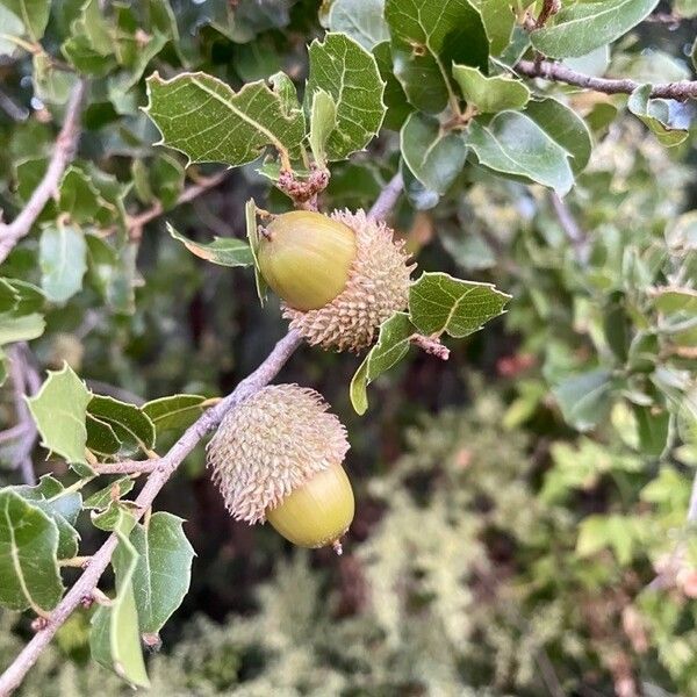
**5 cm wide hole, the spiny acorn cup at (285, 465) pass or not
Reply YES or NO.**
YES

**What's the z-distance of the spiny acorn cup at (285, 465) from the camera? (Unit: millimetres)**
approx. 213 mm

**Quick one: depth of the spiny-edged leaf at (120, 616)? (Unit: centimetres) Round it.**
approx. 17 cm

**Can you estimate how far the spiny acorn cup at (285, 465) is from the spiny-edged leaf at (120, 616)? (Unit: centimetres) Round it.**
approx. 5 cm

